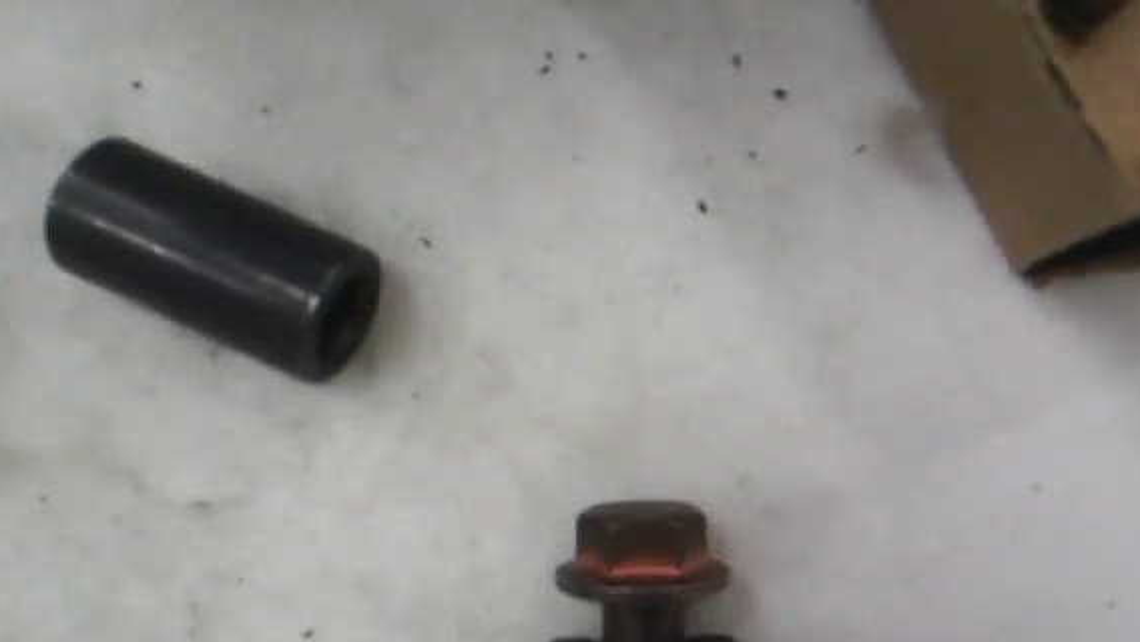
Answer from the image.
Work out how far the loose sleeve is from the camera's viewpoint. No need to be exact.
about 11 centimeters
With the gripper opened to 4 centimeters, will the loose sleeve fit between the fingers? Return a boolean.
true
